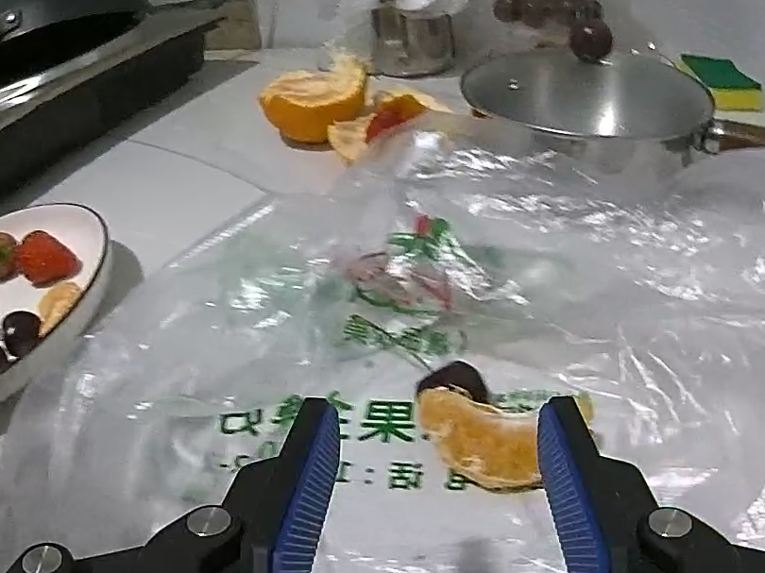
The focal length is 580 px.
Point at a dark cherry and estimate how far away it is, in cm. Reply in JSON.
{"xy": [456, 376], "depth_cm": 22.9}
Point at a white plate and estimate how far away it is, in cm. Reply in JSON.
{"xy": [97, 246], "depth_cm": 30.5}
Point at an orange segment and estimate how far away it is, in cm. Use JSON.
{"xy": [484, 445], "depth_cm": 19.7}
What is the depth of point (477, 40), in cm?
58.7
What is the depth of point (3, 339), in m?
0.247
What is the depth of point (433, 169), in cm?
25.7
